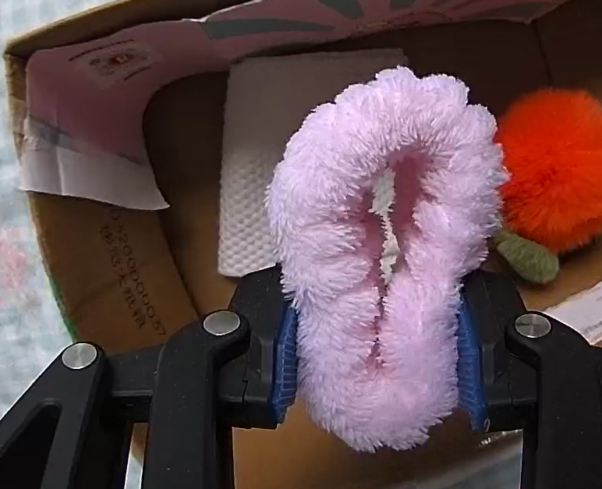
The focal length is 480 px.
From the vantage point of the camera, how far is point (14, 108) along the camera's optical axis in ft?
0.415

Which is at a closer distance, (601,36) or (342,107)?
(342,107)

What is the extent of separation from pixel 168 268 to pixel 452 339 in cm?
15.3

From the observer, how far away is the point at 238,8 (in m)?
0.134

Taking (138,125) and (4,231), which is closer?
(138,125)

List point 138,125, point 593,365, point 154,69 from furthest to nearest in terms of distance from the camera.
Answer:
point 138,125
point 154,69
point 593,365

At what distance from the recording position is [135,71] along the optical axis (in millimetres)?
176

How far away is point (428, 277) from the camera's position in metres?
0.089

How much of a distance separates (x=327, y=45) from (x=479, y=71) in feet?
0.255

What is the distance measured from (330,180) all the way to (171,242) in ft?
0.516

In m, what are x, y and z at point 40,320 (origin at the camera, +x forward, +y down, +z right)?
(0.247, 0.053, -0.150)

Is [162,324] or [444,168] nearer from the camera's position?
[444,168]

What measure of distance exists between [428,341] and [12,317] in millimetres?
253

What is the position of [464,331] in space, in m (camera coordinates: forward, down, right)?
(0.087, 0.018, 0.030)

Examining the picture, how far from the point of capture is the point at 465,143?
85 millimetres

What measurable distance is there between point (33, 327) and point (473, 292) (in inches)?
9.87

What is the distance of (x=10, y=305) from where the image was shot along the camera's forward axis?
24.6 cm

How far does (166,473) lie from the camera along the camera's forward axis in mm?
58

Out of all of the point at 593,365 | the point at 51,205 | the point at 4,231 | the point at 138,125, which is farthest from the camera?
the point at 4,231

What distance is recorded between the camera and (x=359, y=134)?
83 millimetres

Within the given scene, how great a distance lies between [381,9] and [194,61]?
0.259 feet

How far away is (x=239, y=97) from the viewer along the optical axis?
0.196 m

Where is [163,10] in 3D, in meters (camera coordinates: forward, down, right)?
(0.128, -0.067, -0.044)
